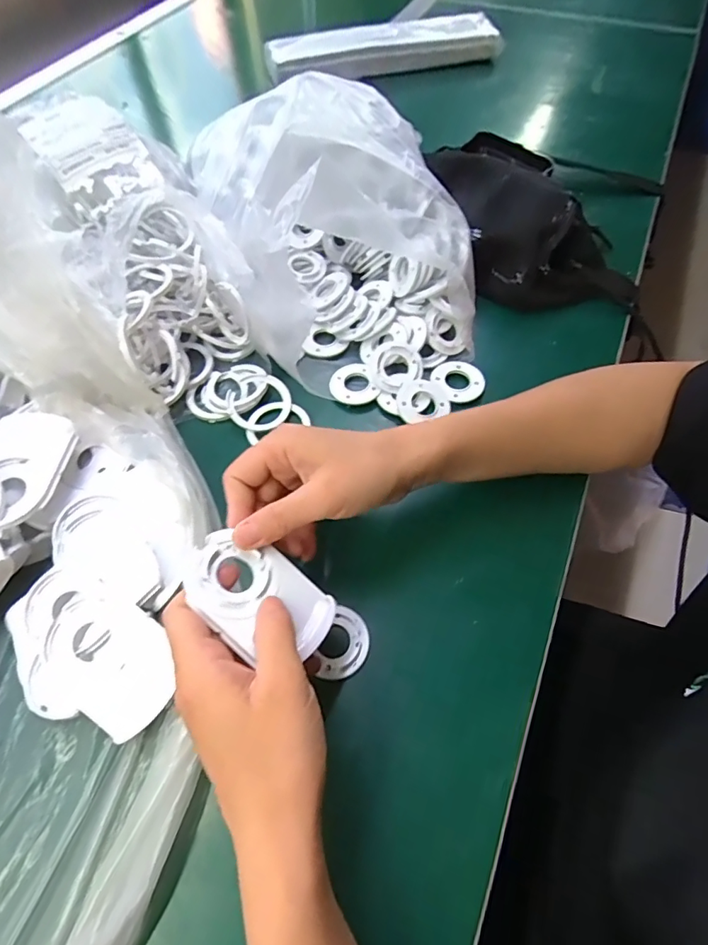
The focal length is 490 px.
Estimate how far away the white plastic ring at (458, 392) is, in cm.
42.2
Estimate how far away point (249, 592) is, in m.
0.27
